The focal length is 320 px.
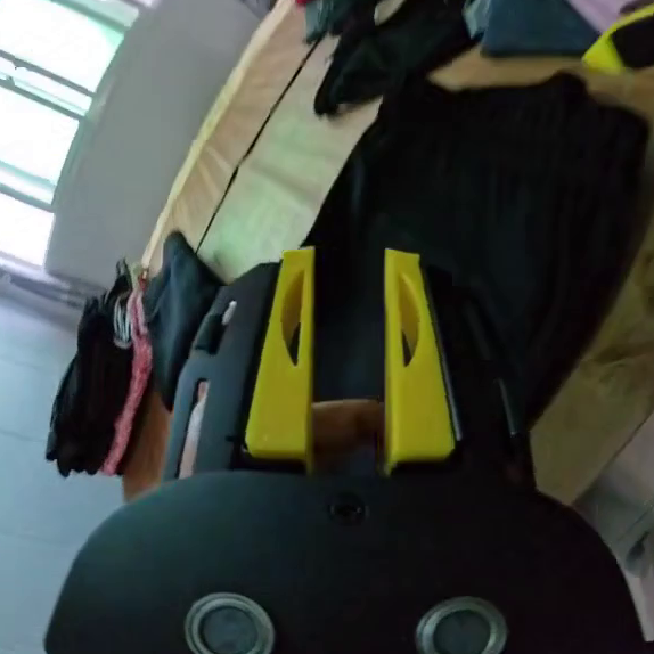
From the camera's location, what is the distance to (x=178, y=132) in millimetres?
1877

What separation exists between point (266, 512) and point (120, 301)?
1121 mm

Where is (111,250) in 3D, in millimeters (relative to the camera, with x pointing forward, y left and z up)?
(2130, 1683, 515)

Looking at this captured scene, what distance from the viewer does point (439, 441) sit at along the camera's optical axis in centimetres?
6.8

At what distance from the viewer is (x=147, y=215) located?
6.942ft

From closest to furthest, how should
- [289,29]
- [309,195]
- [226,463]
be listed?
[226,463], [309,195], [289,29]

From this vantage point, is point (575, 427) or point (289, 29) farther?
point (289, 29)

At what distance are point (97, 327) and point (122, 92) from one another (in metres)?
1.94

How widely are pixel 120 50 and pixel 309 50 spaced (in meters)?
1.96

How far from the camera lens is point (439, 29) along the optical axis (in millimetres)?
275

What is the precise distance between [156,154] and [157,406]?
6.398ft

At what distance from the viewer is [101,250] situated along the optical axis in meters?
2.10

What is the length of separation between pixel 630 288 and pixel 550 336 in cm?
7.3

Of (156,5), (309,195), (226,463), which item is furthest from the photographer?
(156,5)

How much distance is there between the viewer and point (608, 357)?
179 mm

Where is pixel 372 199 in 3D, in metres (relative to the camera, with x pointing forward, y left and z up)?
(0.305, -0.045, 0.128)

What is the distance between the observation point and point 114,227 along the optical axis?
2.05m

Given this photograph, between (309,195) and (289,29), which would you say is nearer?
(309,195)

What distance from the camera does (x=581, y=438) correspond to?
0.643ft

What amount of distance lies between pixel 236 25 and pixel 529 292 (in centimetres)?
266.7

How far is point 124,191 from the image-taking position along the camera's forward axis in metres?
1.94

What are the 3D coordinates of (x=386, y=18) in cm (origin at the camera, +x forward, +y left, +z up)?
(35.8, -9.4, 49.5)
